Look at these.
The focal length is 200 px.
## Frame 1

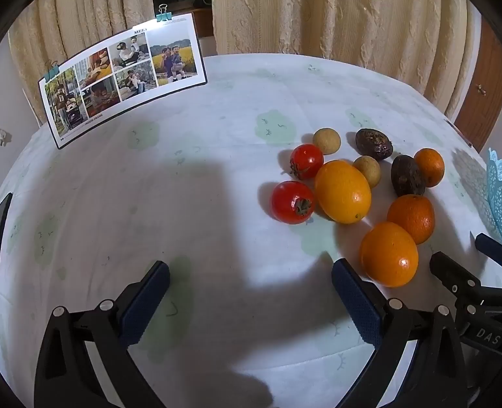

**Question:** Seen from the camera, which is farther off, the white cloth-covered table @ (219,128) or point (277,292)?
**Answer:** the white cloth-covered table @ (219,128)

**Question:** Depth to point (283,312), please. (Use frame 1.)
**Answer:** 97 millimeters

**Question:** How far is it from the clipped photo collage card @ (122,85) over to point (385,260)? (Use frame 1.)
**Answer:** 379 millimeters

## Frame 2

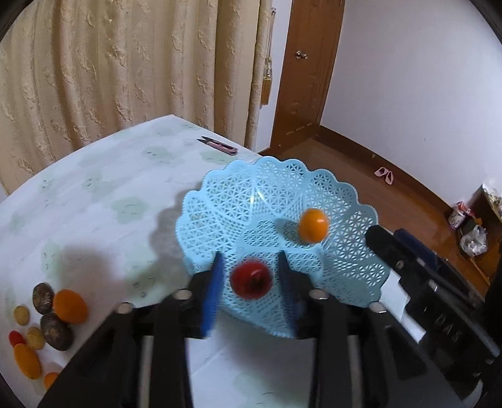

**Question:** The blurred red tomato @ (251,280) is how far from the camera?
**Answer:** 113 millimeters

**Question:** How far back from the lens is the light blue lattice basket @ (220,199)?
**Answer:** 231 millimeters

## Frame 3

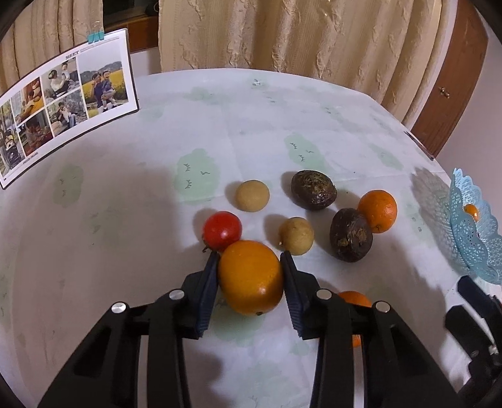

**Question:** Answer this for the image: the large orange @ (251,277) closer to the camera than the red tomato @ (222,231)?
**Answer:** yes

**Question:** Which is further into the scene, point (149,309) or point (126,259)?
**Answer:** point (126,259)

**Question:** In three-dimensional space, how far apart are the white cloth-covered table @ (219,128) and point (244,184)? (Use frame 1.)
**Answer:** 85 millimeters

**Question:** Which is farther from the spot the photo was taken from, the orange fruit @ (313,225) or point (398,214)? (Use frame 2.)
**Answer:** point (398,214)

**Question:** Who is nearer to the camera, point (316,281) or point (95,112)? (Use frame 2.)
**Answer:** point (316,281)

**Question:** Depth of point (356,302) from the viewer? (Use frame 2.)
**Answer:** 141 millimeters

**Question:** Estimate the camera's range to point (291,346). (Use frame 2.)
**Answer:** 146 millimeters

